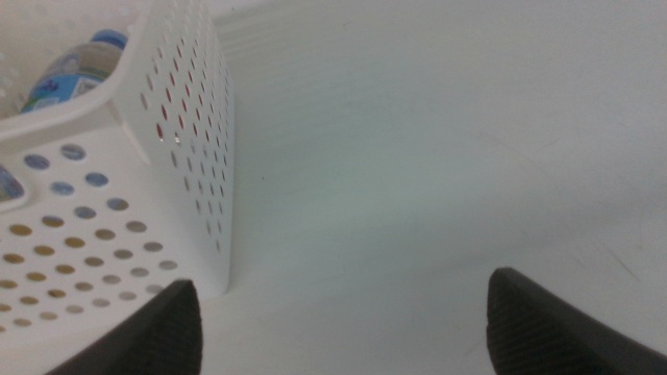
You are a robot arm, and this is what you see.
the dustbin seen at (156,124) distance from fingertips:
13.9 cm
